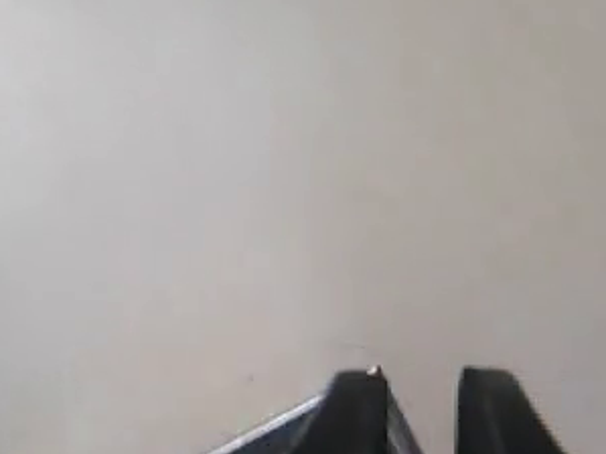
Q1. What's the depth to point (47, 390) in cm?
A1. 33 centimetres

Q2. Straight-line distance, point (47, 390) to point (37, 9) in cm?
A2. 14 centimetres

Q3. Which of point (424, 410) or point (37, 9) is the shorter distance from the camera?
A3. point (424, 410)

Q4. Point (463, 59) — depth in cm?
A4. 37 centimetres

Q5. Point (94, 59) from point (501, 161), distance in cm?
A5. 15 centimetres

